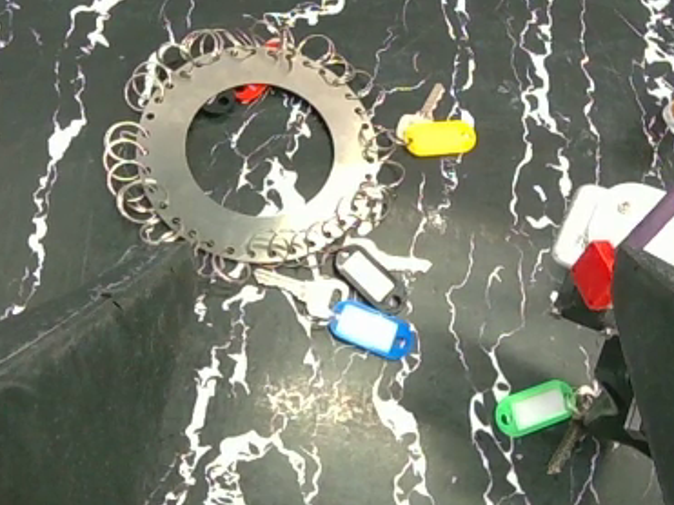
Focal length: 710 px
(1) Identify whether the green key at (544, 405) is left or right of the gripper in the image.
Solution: right
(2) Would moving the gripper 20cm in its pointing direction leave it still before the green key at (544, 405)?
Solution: nope
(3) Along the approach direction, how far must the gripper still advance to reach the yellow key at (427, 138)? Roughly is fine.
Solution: 22cm
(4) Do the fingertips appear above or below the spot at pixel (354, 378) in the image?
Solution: above
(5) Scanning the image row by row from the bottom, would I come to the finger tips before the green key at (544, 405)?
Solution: nope
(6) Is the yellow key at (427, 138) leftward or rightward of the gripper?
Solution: right
